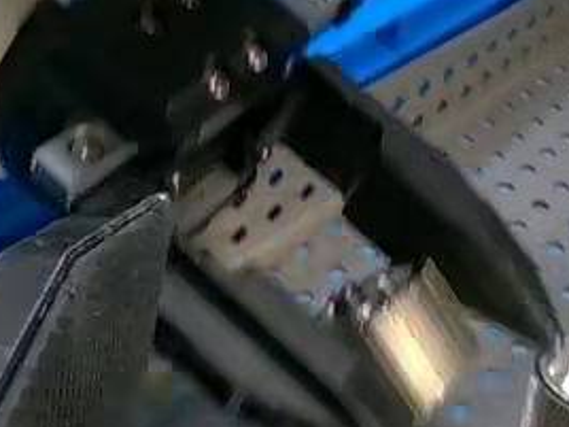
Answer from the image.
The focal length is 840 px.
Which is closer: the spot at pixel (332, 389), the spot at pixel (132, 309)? The spot at pixel (132, 309)
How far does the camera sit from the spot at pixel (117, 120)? 15.5 centimeters
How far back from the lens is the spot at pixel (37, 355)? 6.9 centimeters
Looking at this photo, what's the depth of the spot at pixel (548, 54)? 37.4 centimeters
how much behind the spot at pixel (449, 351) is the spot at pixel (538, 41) 17.2 centimeters
